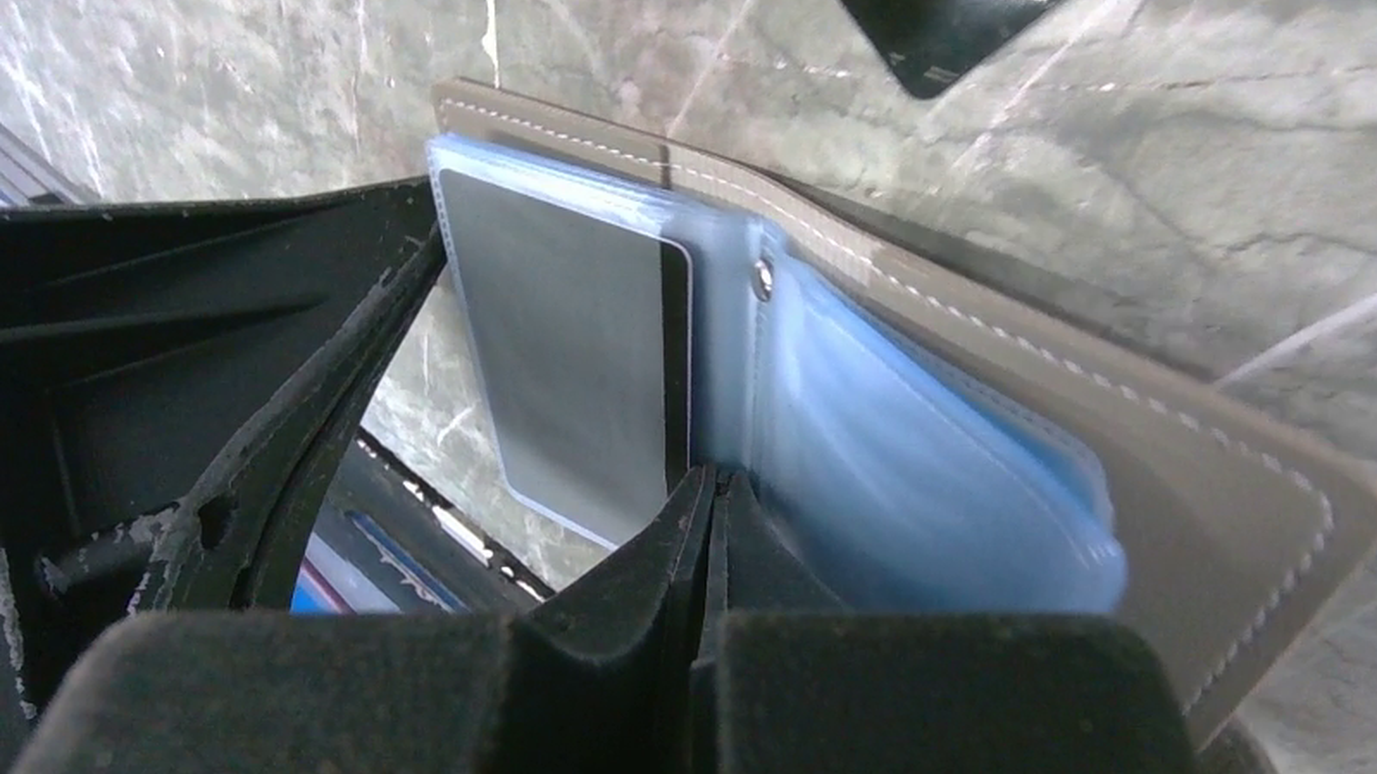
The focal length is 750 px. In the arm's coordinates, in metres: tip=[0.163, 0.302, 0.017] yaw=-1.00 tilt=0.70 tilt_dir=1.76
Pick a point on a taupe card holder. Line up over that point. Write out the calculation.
Taupe card holder: at (1207, 478)
Going straight down, the gripper lands at: (734, 465)
Gap right in the image ~ 0.076 m
Gap up in the image ~ 0.040 m
Image right, in the arm's axes = (cos(yaw), sin(yaw)) = (cos(-1.00), sin(-1.00)) = (0.540, -0.841)
Image up, in the arm's axes = (-sin(yaw), cos(yaw)) = (0.841, 0.540)
Move = gap right * image right + gap up * image up = 0.076 * (0.540, -0.841) + 0.040 * (0.841, 0.540) = (0.075, -0.042) m
New position = tip + move = (0.163, 0.302) + (0.075, -0.042) = (0.238, 0.260) m
Length of the move = sqrt(0.075**2 + (-0.042)**2) = 0.086 m
Lined up before the move (within 0.02 m)? 0.086 >= 0.02, so no
